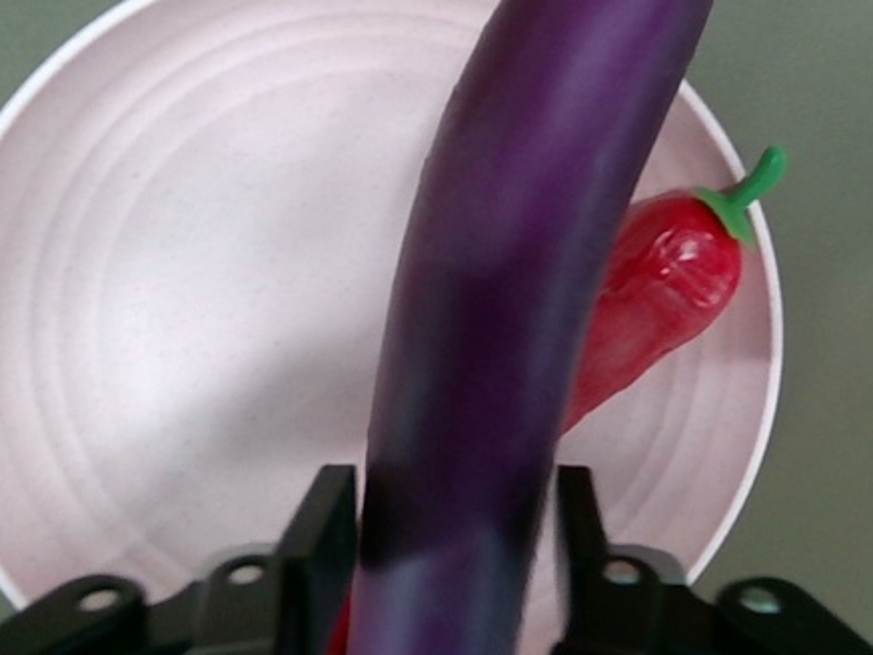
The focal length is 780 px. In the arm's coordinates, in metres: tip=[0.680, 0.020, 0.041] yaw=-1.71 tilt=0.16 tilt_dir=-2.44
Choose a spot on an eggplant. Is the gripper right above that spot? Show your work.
Eggplant: pixel (538, 230)
Where the gripper would land: (455, 509)
Gap right in the image ≈ 0.013 m
Gap up in the image ≈ 0.066 m
Image right, in the arm's axes = (cos(yaw), sin(yaw)) = (cos(-1.71), sin(-1.71)) = (-0.139, -0.990)
Image up, in the arm's axes = (-sin(yaw), cos(yaw)) = (0.990, -0.139)
Move = gap right · image right + gap up · image up = 0.013 · (-0.139, -0.990) + 0.066 · (0.990, -0.139) = (0.064, -0.022) m
Target = tip + move = (0.680, 0.020) + (0.064, -0.022) = (0.744, -0.002) m
Distance to move = √(0.064² + (-0.022)²) = 0.068 m
Lined up (within 0.02 m)? 0.068 ≥ 0.02, so no
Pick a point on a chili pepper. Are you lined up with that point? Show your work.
Chili pepper: pixel (668, 290)
Where the gripper would land: (455, 509)
Gap right in the image ≈ 0.051 m
Gap up in the image ≈ 0.040 m
Image right, in the arm's axes = (cos(yaw), sin(yaw)) = (cos(-1.71), sin(-1.71)) = (-0.139, -0.990)
Image up, in the arm's axes = (-sin(yaw), cos(yaw)) = (0.990, -0.139)
Move = gap right · image right + gap up · image up = 0.051 · (-0.139, -0.990) + 0.040 · (0.990, -0.139) = (0.033, -0.056) m
Target = tip + move = (0.680, 0.020) + (0.033, -0.056) = (0.713, -0.036) m
Distance to move = √(0.033² + (-0.056)²) = 0.065 m
Lined up (within 0.02 m)? 0.065 ≥ 0.02, so no
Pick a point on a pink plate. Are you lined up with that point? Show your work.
Pink plate: pixel (160, 290)
Where the gripper would land: (455, 509)
Gap right in the image ≈ -0.067 m
Gap up in the image ≈ 0.041 m
Image right, in the arm's axes = (cos(yaw), sin(yaw)) = (cos(-1.71), sin(-1.71)) = (-0.139, -0.990)
Image up, in the arm's axes = (-sin(yaw), cos(yaw)) = (0.990, -0.139)
Move = gap right · image right + gap up · image up = -0.067 · (-0.139, -0.990) + 0.041 · (0.990, -0.139) = (0.050, 0.061) m
Target = tip + move = (0.680, 0.020) + (0.050, 0.061) = (0.730, 0.081) m
Distance to move = √(0.050² + 0.061²) = 0.079 m
Lined up (within 0.02 m)? 0.079 ≥ 0.02, so no
